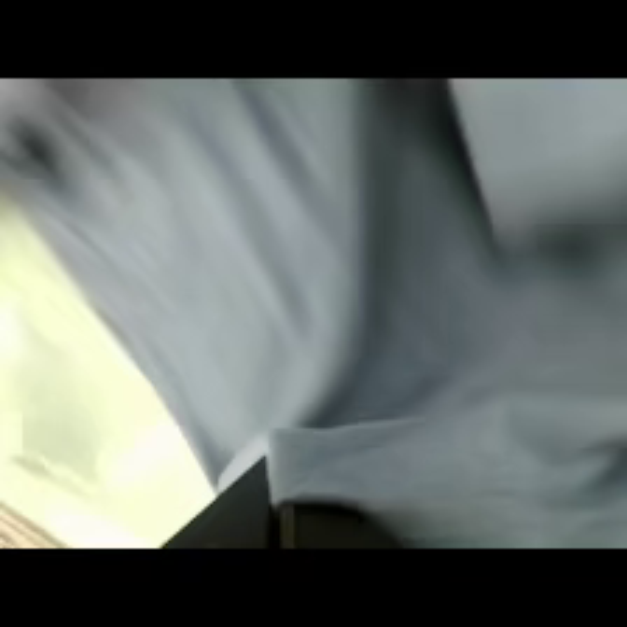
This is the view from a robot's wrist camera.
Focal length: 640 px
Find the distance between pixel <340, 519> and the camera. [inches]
I'd estimate 5.6 inches.

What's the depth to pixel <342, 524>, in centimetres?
Looks like 14.1 centimetres.

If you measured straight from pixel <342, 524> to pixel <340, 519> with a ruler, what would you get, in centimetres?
I'd say 0.2 centimetres.

